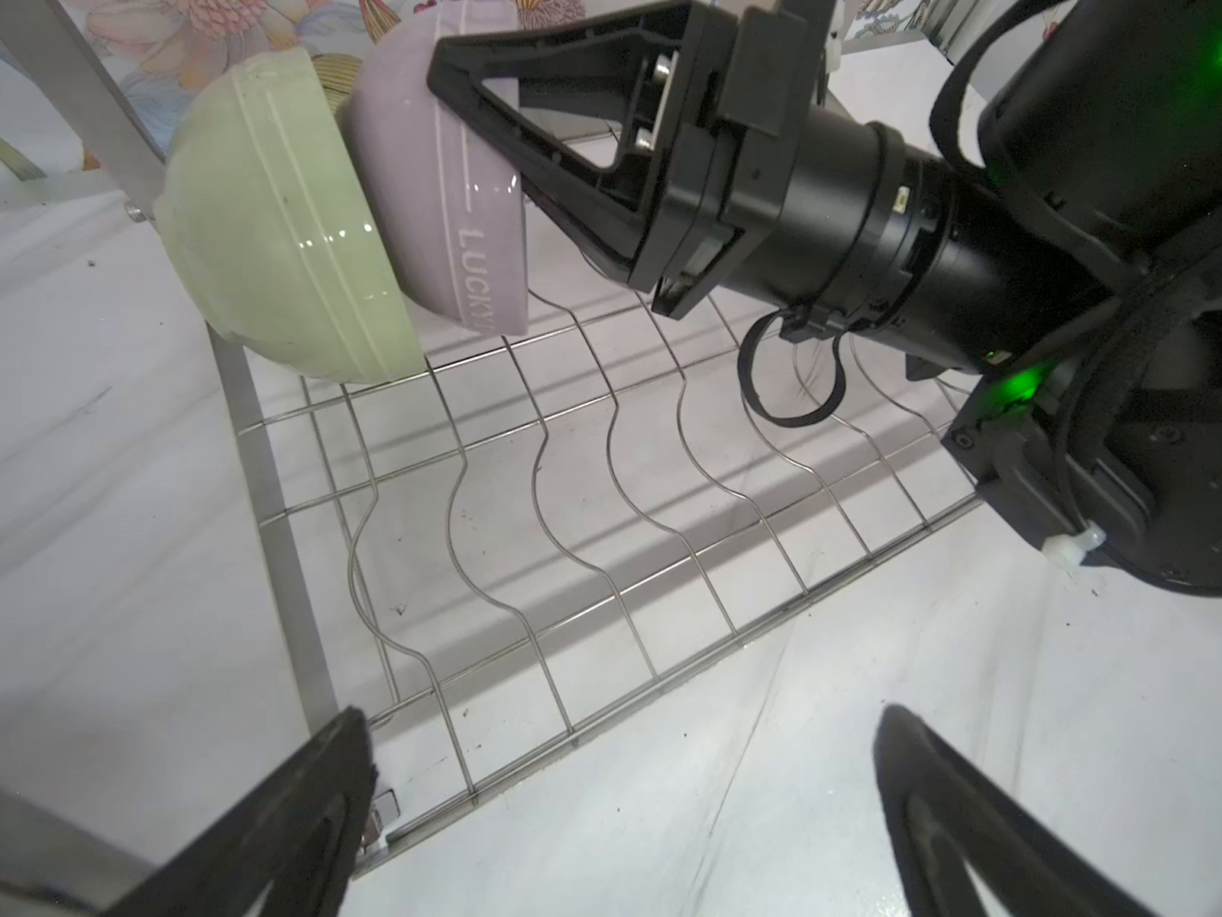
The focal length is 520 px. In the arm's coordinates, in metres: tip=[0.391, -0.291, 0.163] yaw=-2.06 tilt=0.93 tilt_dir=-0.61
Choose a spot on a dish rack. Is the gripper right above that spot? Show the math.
Dish rack: at (538, 520)
Where the gripper would land: (565, 727)
Error right in the picture: about -0.018 m
Error up in the picture: about 0.089 m
Picture right, in the arm's axes = (cos(yaw), sin(yaw)) = (cos(-2.06), sin(-2.06)) = (-0.470, -0.883)
Picture up, in the arm's axes = (-sin(yaw), cos(yaw)) = (0.883, -0.470)
Move = error right * picture right + error up * picture up = -0.018 * (-0.470, -0.883) + 0.089 * (0.883, -0.470) = (0.087, -0.026) m
Goal = tip + move = (0.391, -0.291) + (0.087, -0.026) = (0.478, -0.317) m
Distance to move = sqrt(0.087^2 + (-0.026)^2) = 0.091 m
Lined up (within 0.02 m)? 0.091 >= 0.02, so no
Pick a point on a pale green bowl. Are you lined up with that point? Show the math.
Pale green bowl: at (269, 234)
Where the gripper would land: (565, 727)
Error right in the picture: about -0.106 m
Error up in the picture: about 0.131 m
Picture right, in the arm's axes = (cos(yaw), sin(yaw)) = (cos(-2.06), sin(-2.06)) = (-0.470, -0.883)
Picture up, in the arm's axes = (-sin(yaw), cos(yaw)) = (0.883, -0.470)
Move = error right * picture right + error up * picture up = -0.106 * (-0.470, -0.883) + 0.131 * (0.883, -0.470) = (0.165, 0.032) m
Goal = tip + move = (0.391, -0.291) + (0.165, 0.032) = (0.556, -0.259) m
Distance to move = sqrt(0.165^2 + 0.032^2) = 0.168 m
Lined up (within 0.02 m)? 0.168 >= 0.02, so no
